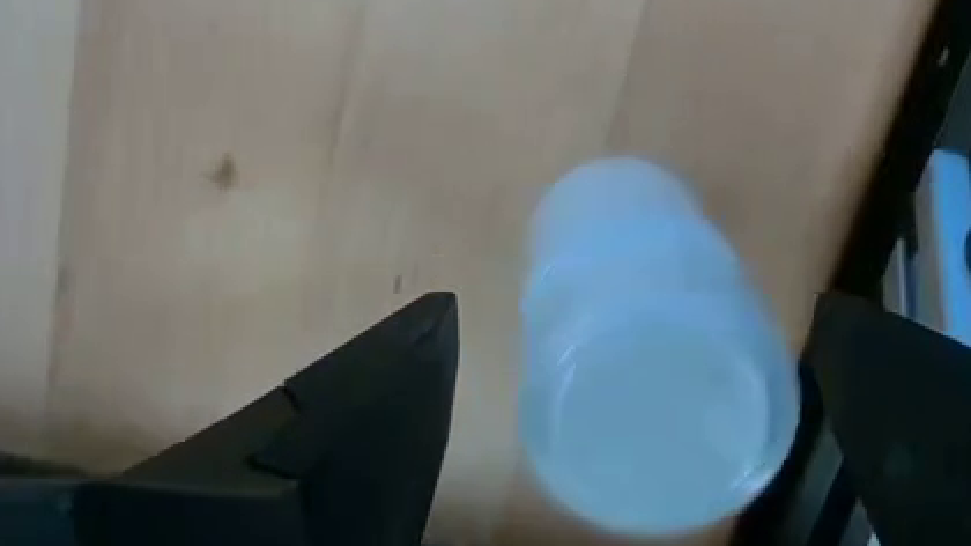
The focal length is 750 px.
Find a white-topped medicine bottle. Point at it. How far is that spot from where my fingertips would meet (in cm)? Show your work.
Where the fingertips would meet: pixel (631, 330), depth ≈ 11.0 cm
White-topped medicine bottle: pixel (653, 366), depth ≈ 8.2 cm
Forward = object depth - fingertip depth = 8.2 - 11.0 = -2.8 cm
Right of the fingertips ≈ 0.0 cm
Down from the fingertips ≈ -0.1 cm
Straight-line distance = sqrt(forward^2 + right^2 + down^2) = sqrt((-2.8)^2 + 0.0^2 + (-0.1)^2) = 2.8 cm
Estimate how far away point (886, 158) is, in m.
0.142
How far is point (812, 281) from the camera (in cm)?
14.7
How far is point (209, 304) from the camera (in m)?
0.146
